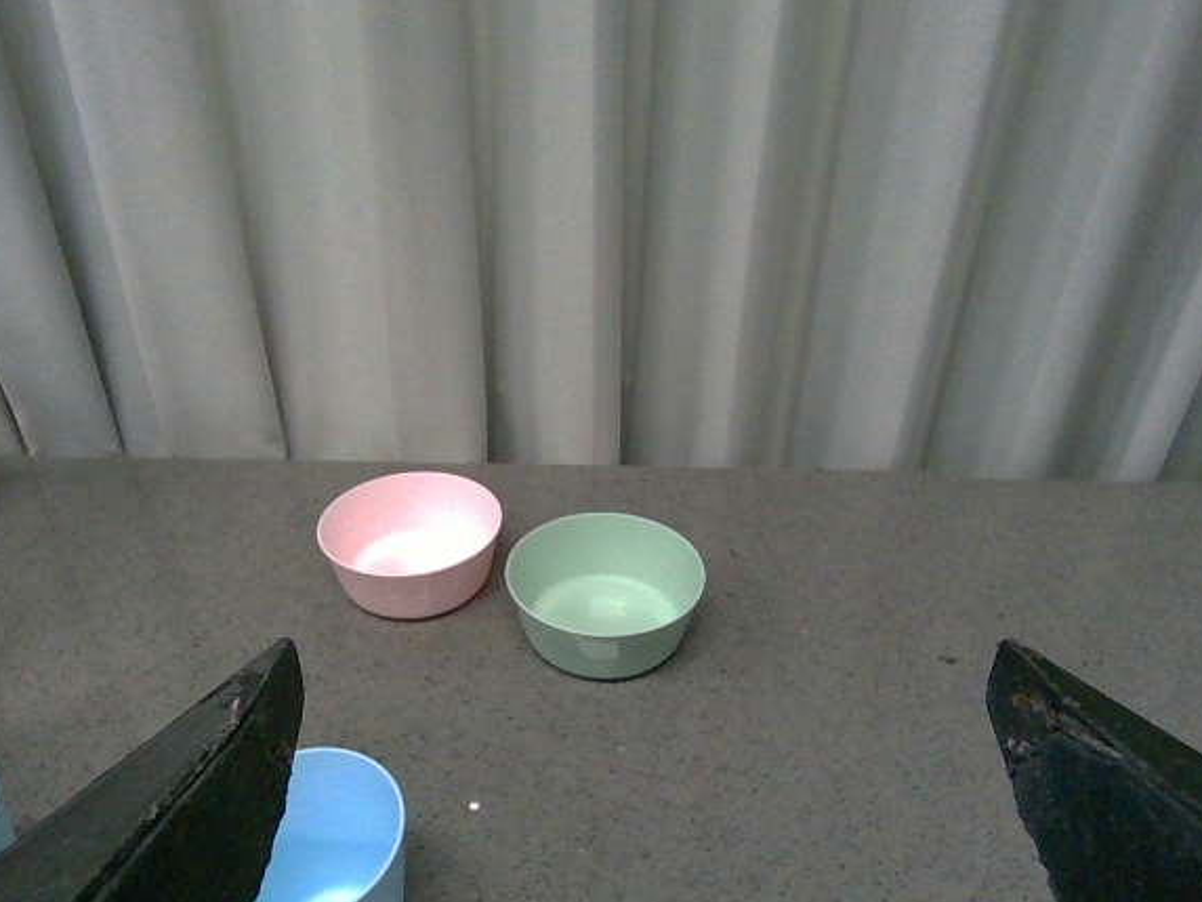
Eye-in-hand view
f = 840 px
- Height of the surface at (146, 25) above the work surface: 33.8 cm
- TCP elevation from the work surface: 28.0 cm
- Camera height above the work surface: 34.9 cm
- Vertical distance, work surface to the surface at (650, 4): 34.8 cm
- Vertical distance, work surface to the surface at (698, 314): 12.8 cm
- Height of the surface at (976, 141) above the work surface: 26.4 cm
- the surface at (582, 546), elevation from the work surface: 2.9 cm
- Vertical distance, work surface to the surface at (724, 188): 22.9 cm
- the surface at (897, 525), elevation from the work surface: 0.0 cm
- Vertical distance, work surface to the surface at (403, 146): 26.1 cm
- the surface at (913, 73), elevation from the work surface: 30.7 cm
